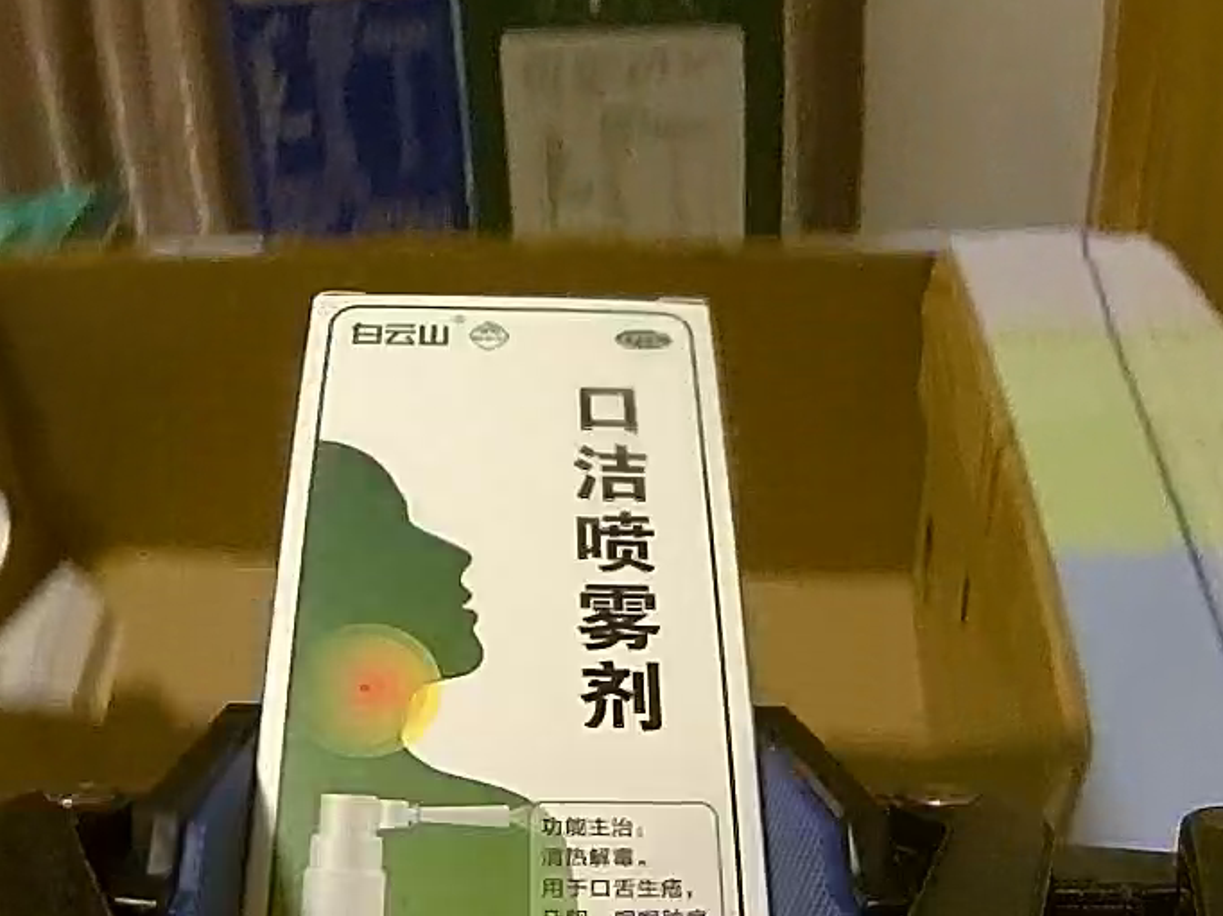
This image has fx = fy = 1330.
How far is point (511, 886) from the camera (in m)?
0.104
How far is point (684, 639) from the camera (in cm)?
11.9
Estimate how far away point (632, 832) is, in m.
0.107
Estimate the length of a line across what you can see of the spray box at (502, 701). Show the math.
True size ≈ 4.3 cm
Edge pixels: (263, 697), (749, 706)
Apparent size = √((749 − 263)² + (706 − 697)²) = 486 px
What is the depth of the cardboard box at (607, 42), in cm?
49.8
